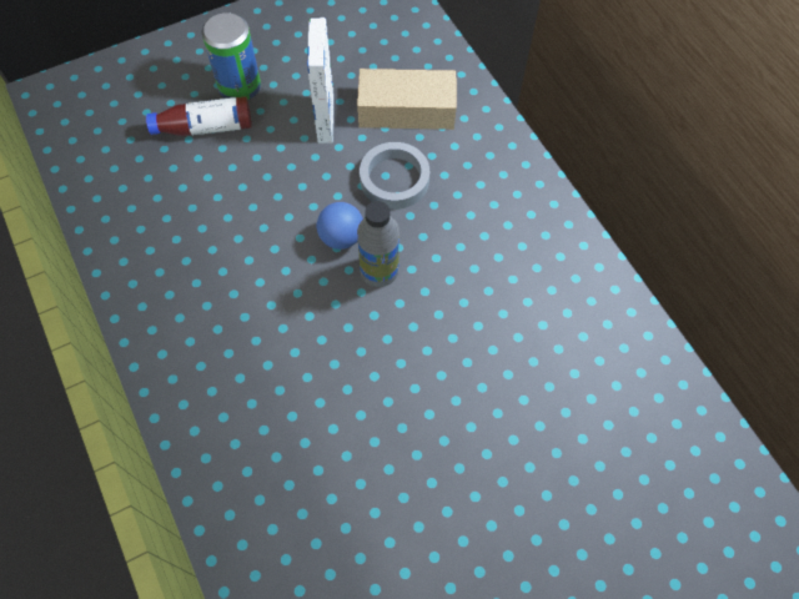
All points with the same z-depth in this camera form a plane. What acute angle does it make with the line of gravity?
around 64°
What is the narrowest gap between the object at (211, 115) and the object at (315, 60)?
around 98 mm
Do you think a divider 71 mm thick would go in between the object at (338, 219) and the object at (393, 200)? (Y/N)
N
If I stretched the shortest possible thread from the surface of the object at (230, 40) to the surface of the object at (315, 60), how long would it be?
around 94 mm
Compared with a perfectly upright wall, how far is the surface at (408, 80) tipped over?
around 90°
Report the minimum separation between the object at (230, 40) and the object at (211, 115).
around 14 mm
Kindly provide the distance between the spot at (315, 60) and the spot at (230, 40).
around 153 mm
